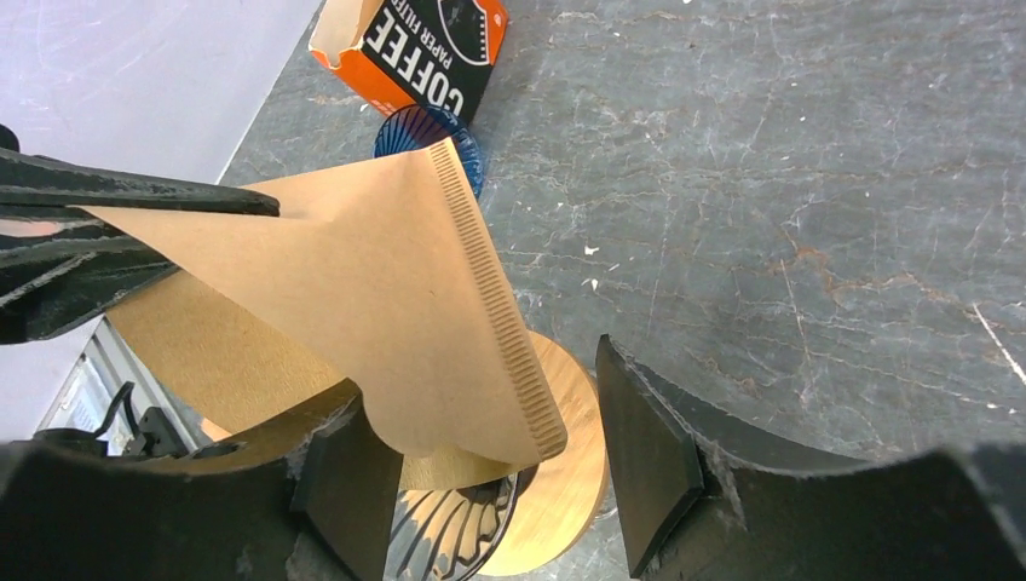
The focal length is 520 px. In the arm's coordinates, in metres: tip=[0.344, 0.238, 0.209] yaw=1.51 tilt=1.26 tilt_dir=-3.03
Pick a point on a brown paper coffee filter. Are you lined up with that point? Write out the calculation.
Brown paper coffee filter: at (368, 279)
Going straight down, the gripper lands at: (505, 351)
Gap right in the image ≈ -0.023 m
Gap up in the image ≈ 0.015 m
Image right, in the arm's axes = (cos(yaw), sin(yaw)) = (cos(1.51), sin(1.51)) = (0.061, 0.998)
Image up, in the arm's axes = (-sin(yaw), cos(yaw)) = (-0.998, 0.061)
Move = gap right × image right + gap up × image up = -0.023 × (0.061, 0.998) + 0.015 × (-0.998, 0.061) = (-0.016, -0.022) m
Target = tip + move = (0.344, 0.238) + (-0.016, -0.022) = (0.328, 0.216) m
Distance to move = √((-0.016)² + (-0.022)²) = 0.027 m
Lined up (within 0.02 m)? 0.027 ≥ 0.02, so no
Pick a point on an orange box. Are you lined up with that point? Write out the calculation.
Orange box: at (411, 49)
Going straight down, the gripper lands at: (505, 351)
Gap right in the image ≈ -0.138 m
Gap up in the image ≈ 0.260 m
Image right, in the arm's axes = (cos(yaw), sin(yaw)) = (cos(1.51), sin(1.51)) = (0.061, 0.998)
Image up, in the arm's axes = (-sin(yaw), cos(yaw)) = (-0.998, 0.061)
Move = gap right × image right + gap up × image up = -0.138 × (0.061, 0.998) + 0.260 × (-0.998, 0.061) = (-0.268, -0.122) m
Target = tip + move = (0.344, 0.238) + (-0.268, -0.122) = (0.076, 0.116) m
Distance to move = √((-0.268)² + (-0.122)²) = 0.294 m
Lined up (within 0.02 m)? 0.294 ≥ 0.02, so no
